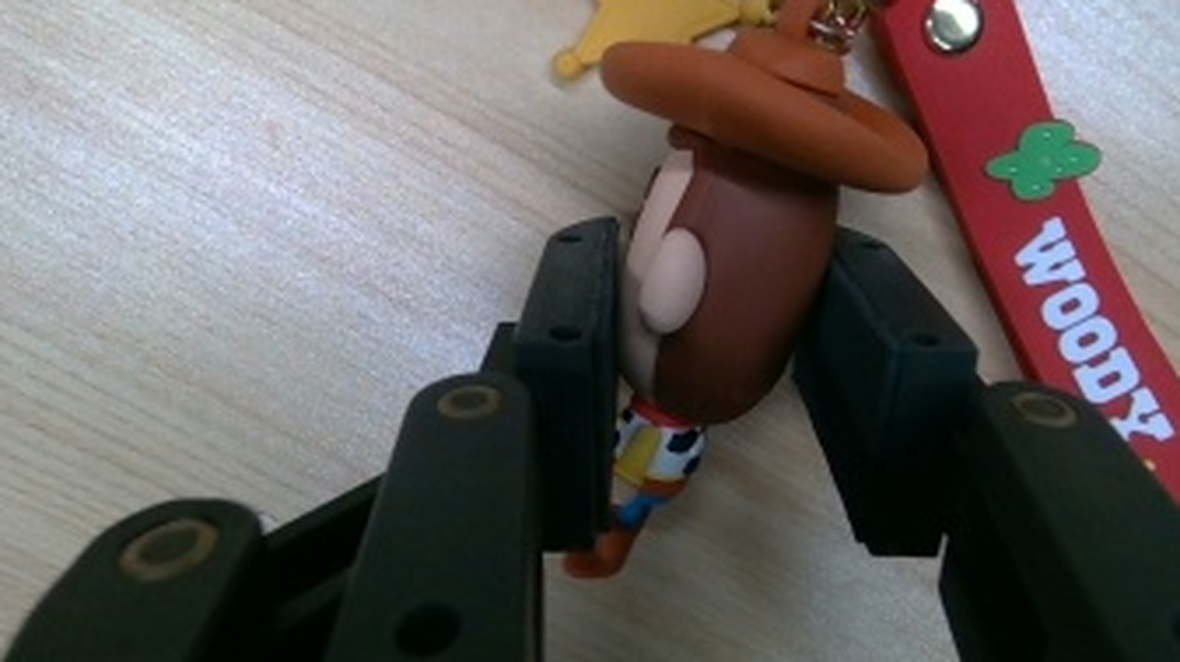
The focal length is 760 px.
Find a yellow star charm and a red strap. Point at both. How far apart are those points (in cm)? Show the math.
Yellow star charm: at (660, 5), depth: about 10.4 cm
Red strap: at (1087, 348), depth: about 10.3 cm
Offset across the image: about 7.5 cm
Depth offset = 10.4 - 10.3 = 0.1 cm
Total distance = sqrt(offset across the image^2 + depth offset^2) = sqrt(7.5^2 + 0.1^2) = 7.5 cm
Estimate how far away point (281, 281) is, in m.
0.109
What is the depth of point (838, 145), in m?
0.071
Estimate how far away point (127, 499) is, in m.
0.113
